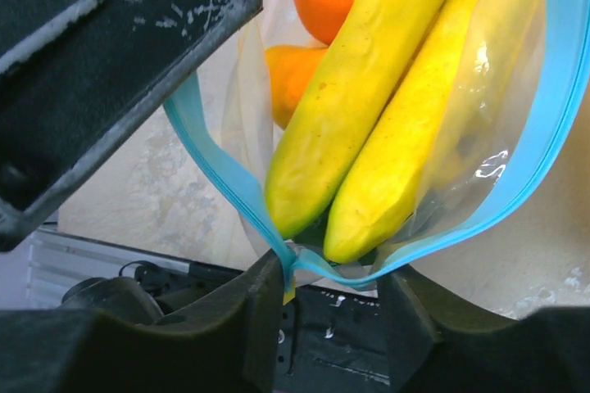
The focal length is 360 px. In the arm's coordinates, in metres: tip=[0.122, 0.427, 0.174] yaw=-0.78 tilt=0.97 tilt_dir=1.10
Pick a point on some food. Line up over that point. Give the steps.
Food: pixel (380, 36)
Spot straight below the gripper: (330, 263)
Error right in the picture ~ 0.030 m
Error up in the picture ~ 0.079 m
Picture right, in the arm's axes = (cos(yaw), sin(yaw)) = (cos(-0.78), sin(-0.78)) = (0.711, -0.703)
Picture up, in the arm's axes = (-sin(yaw), cos(yaw)) = (0.703, 0.711)
Move = error right * picture right + error up * picture up = 0.030 * (0.711, -0.703) + 0.079 * (0.703, 0.711) = (0.077, 0.035) m
New position = tip + move = (0.122, 0.427) + (0.077, 0.035) = (0.199, 0.462) m
Length of the move = sqrt(0.077**2 + 0.035**2) = 0.085 m
Already lined up (within 0.02 m)? 0.085 >= 0.02, so no
